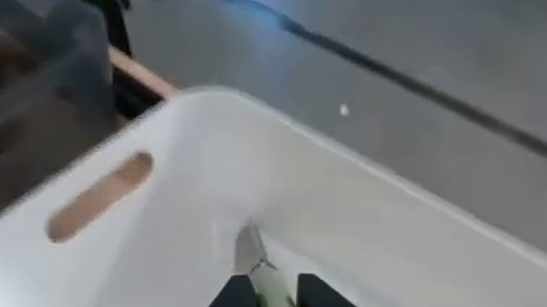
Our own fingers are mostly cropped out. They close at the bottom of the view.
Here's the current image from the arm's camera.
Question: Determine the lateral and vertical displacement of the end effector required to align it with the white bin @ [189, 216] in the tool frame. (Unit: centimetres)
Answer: Move the gripper 3.2 cm left and 3.0 cm down.

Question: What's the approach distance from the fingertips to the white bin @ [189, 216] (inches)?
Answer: Roughly 5.2 in ahead of the tips.

